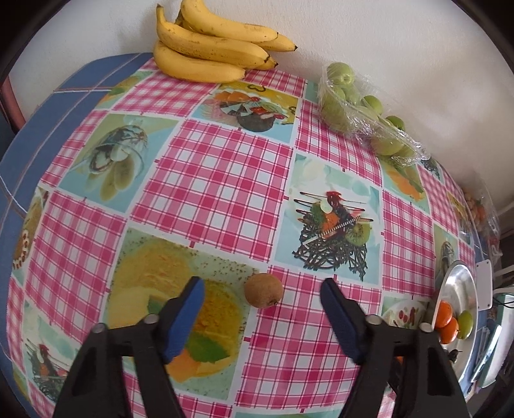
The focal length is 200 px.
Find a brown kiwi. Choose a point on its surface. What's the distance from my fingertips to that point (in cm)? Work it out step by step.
Where the fingertips would meet: pixel (260, 277), depth ≈ 13.1 cm
Brown kiwi: pixel (263, 290), depth ≈ 12.4 cm
Ahead = object depth - fingertip depth = 12.4 - 13.1 = -0.7 cm
Right of the fingertips ≈ 0.2 cm
Down from the fingertips ≈ 0.7 cm
Distance = √(ahead² + right² + down²) = √((-0.7)² + 0.2² + 0.7²) = 1.0 cm
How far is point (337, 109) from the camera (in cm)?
18.9
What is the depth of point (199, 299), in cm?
9.5
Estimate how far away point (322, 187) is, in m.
0.19
